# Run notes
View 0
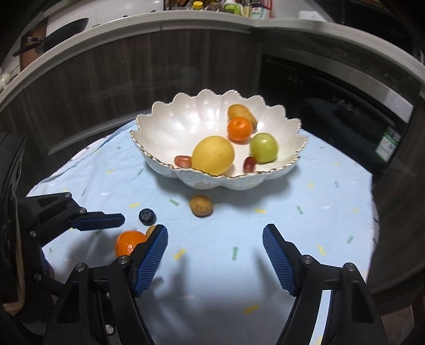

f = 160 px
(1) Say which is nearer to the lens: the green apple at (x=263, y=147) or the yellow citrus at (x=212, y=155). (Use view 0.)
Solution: The yellow citrus
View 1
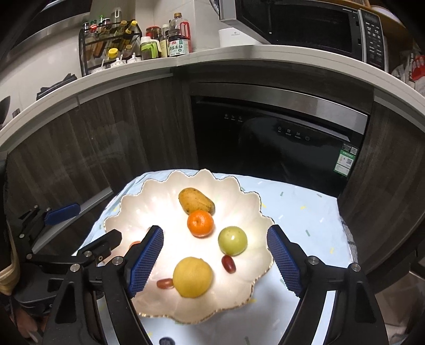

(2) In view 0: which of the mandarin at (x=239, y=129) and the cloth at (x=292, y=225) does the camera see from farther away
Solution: The mandarin
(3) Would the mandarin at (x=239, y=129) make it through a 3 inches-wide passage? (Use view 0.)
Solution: Yes
